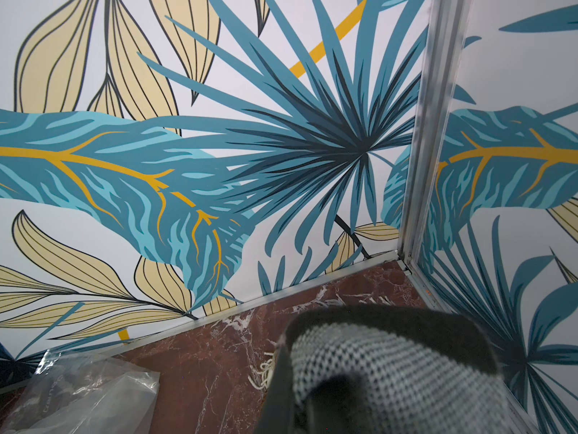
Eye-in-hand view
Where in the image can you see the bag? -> (x=80, y=394)
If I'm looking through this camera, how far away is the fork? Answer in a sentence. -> I can't tell, because I don't see any fork.
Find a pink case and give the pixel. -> The camera can't see the pink case from here.
